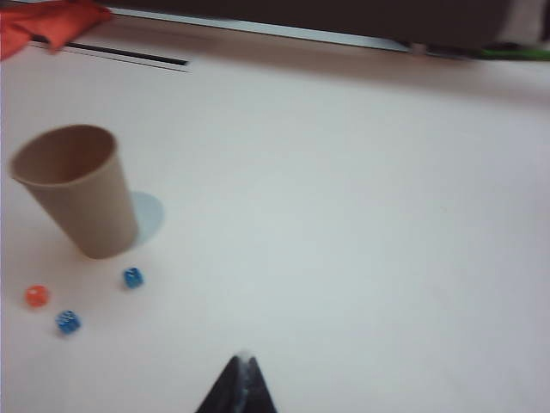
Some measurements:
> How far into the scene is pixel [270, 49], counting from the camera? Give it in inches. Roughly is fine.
About 24 inches
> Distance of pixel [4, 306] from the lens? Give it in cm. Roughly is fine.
About 31 centimetres
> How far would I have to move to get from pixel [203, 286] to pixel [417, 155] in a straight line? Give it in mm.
About 265 millimetres
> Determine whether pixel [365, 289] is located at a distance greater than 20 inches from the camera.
No
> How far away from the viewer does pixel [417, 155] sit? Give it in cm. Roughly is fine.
About 42 centimetres
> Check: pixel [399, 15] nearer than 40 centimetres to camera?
No
